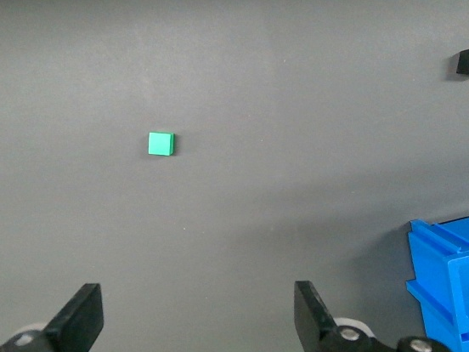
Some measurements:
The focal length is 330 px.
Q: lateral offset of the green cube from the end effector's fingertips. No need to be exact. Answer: It comes to 9 cm to the left.
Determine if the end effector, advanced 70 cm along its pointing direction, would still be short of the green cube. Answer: No.
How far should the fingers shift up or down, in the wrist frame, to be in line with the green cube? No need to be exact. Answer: Move 9 cm up.
